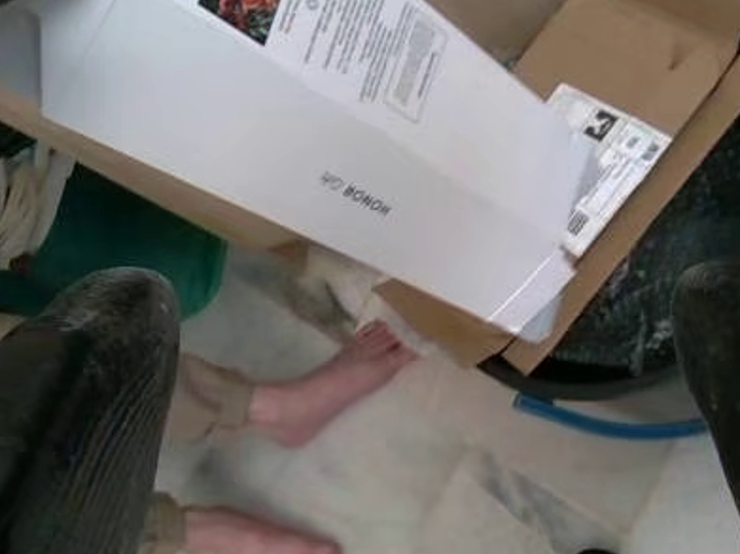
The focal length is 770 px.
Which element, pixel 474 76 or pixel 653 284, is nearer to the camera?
pixel 474 76

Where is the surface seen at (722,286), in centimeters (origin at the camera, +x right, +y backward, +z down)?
(4.1, -8.9, 0.1)

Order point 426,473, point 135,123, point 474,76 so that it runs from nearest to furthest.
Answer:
point 135,123 → point 474,76 → point 426,473

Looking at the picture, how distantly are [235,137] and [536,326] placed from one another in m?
0.278

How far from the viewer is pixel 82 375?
69mm

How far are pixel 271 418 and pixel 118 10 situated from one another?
71.2 cm

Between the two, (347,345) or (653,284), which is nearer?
(653,284)

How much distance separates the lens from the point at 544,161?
0.497m

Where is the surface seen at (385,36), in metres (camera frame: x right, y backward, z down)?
(0.006, -0.360, -0.110)

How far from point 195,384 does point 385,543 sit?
286mm

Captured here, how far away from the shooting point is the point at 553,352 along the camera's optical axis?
0.566 m

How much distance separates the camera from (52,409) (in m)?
0.064

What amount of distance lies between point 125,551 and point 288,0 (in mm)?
275

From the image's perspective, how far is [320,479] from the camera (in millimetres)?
958

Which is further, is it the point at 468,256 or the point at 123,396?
the point at 468,256

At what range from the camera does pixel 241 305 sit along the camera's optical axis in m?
1.181

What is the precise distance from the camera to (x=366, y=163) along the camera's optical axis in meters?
0.383

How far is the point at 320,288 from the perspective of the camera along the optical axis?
108.5cm

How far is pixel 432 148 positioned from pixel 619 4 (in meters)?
0.249

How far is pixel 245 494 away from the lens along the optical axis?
1.031 m

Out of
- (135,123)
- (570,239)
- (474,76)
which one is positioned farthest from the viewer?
(570,239)

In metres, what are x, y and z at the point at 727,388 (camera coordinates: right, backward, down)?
(0.041, -0.087, 0.013)

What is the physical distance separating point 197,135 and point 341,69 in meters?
0.072
